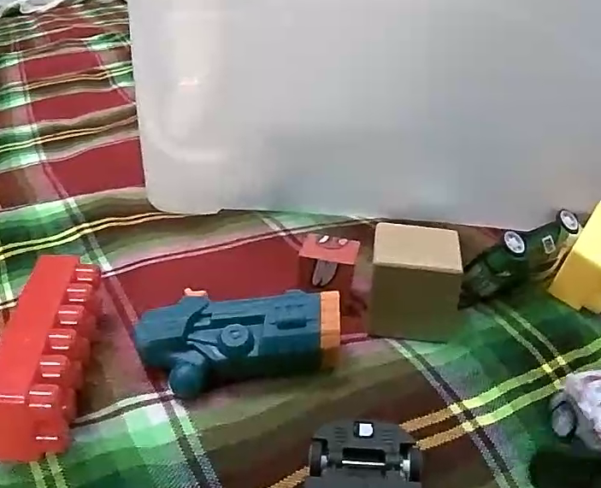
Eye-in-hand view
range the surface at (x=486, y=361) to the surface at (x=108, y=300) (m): 0.14
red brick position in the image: (x=41, y=354)
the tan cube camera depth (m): 0.20
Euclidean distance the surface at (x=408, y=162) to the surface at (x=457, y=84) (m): 0.04
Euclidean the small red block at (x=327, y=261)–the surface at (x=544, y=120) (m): 0.12
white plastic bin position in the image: (x=392, y=64)
